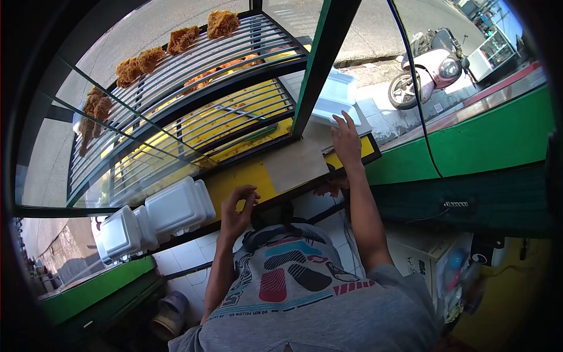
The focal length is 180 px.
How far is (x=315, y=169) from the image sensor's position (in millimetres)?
550

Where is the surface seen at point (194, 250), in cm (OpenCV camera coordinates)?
(-72.0, 61.0, 121.1)

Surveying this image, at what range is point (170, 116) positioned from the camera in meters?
0.219

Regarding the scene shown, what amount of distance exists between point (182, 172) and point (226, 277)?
0.348m

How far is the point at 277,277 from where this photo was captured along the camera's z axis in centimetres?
25.7

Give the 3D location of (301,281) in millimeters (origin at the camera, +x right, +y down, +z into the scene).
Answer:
(25, 163, 236)

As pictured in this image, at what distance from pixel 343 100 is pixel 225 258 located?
1.988 feet

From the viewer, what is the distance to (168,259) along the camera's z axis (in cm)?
117.0

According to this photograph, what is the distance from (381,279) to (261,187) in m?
0.415

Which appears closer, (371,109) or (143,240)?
(143,240)

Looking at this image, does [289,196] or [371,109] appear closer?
[289,196]

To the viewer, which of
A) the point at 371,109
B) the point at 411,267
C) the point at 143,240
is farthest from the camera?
the point at 371,109

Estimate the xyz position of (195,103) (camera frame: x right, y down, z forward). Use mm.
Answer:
(-130, -101, 226)

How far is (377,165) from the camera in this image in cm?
78.6

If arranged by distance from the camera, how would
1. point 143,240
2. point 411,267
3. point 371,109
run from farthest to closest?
1. point 371,109
2. point 411,267
3. point 143,240

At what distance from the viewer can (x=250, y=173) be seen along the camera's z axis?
21.93 inches

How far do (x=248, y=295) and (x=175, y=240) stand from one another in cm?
39.7

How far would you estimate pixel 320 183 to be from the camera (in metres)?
0.571

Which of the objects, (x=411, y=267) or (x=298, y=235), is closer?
(x=298, y=235)

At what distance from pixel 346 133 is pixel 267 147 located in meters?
0.240

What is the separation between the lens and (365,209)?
0.381m

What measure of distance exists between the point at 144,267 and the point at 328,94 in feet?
5.486

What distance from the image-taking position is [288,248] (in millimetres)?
351
